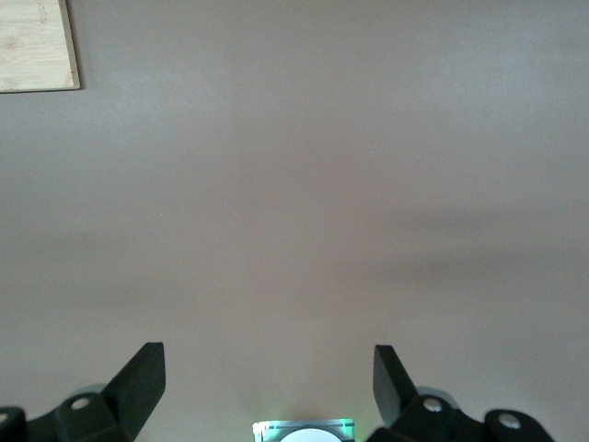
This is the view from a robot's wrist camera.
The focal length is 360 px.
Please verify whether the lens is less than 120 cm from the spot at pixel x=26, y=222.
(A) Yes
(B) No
A
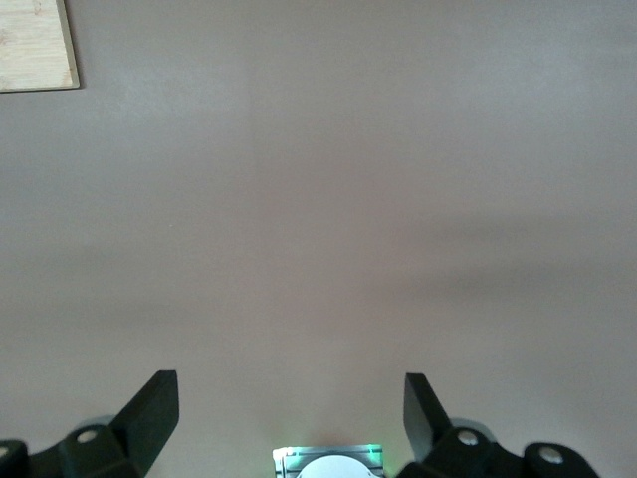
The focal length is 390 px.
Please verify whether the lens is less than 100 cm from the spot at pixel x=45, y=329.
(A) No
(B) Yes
B
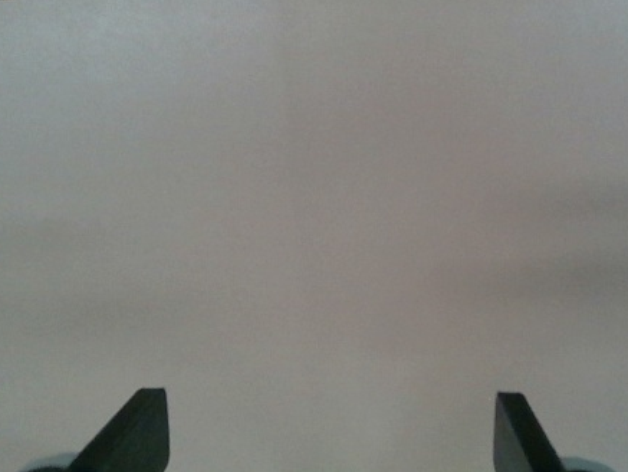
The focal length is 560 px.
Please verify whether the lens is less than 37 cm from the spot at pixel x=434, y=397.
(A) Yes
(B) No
B
